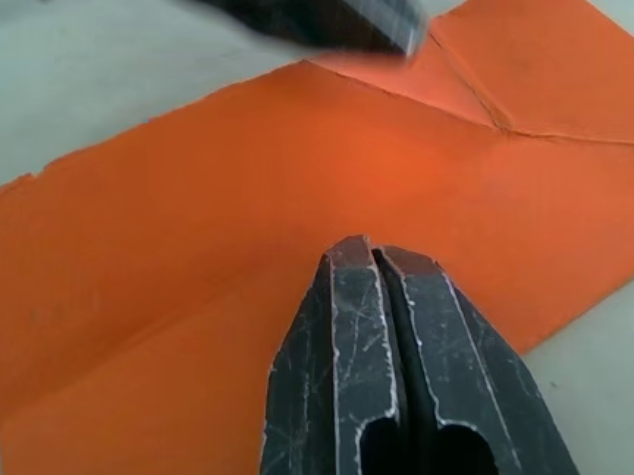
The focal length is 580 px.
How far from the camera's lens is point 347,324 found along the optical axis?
70 millimetres

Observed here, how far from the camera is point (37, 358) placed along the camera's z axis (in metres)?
0.101

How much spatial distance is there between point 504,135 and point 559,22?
0.048 m

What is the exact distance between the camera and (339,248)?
88 mm

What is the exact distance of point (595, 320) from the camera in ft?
0.351

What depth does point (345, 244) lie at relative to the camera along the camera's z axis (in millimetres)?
89

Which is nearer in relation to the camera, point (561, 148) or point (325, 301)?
point (325, 301)

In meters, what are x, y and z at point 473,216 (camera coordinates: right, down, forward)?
(0.031, -0.004, 0.115)

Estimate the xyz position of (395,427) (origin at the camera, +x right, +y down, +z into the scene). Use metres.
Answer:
(0.008, 0.020, 0.061)

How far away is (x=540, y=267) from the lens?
0.108 meters

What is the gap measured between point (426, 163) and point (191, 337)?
5.9 centimetres

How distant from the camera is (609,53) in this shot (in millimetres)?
137

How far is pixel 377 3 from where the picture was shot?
0.317ft

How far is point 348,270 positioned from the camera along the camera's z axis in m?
0.079

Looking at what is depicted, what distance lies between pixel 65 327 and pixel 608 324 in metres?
0.100

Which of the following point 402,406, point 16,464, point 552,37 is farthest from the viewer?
point 552,37

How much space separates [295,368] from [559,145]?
86 mm

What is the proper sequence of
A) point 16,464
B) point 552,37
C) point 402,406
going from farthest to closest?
point 552,37 → point 16,464 → point 402,406

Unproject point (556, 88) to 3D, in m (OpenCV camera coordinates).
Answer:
(0.057, -0.035, 0.132)

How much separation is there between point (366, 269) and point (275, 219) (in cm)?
3.8

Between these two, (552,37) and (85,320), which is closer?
(85,320)

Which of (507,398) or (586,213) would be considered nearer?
(507,398)

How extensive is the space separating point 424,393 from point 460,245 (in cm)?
5.4
